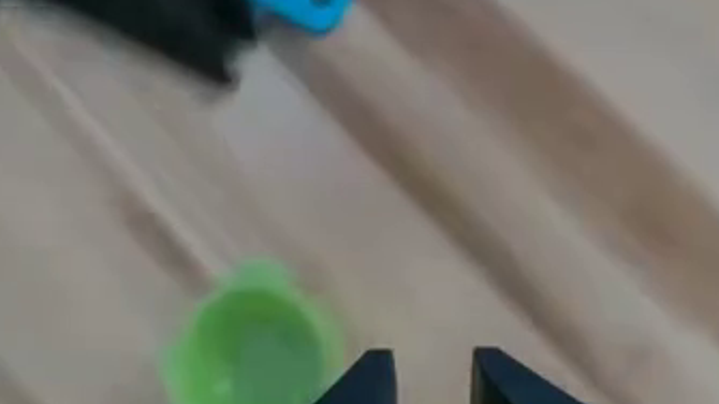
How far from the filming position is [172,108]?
0.33m

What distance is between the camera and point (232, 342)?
0.984 ft

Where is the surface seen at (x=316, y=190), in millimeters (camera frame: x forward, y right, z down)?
(311, -19, -5)

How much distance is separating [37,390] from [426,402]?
180 millimetres

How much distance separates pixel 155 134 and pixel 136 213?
0.04 metres

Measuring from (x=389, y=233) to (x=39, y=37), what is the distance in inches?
8.13

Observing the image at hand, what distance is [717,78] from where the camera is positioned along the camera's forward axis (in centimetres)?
28.6

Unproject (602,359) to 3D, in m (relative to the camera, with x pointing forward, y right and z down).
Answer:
(0.272, 0.096, 0.063)

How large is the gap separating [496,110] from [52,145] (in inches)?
8.36

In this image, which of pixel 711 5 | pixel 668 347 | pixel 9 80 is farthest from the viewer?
pixel 9 80

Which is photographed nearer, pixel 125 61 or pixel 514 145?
pixel 514 145

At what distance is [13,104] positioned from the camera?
353 mm

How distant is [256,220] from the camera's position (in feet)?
1.03

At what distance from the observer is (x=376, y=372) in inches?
3.63

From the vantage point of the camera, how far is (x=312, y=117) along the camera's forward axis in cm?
31.8

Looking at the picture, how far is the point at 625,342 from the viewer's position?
0.27 meters

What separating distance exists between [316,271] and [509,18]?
13.9 centimetres

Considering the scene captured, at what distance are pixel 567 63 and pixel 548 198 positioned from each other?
0.06 metres

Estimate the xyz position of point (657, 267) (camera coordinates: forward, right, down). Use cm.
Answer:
(27.5, 11.9, 2.6)

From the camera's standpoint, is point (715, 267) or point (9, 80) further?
point (9, 80)

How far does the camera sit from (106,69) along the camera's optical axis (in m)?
0.35

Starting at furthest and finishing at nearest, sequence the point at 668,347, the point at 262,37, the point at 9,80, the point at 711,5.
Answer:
the point at 9,80, the point at 262,37, the point at 711,5, the point at 668,347
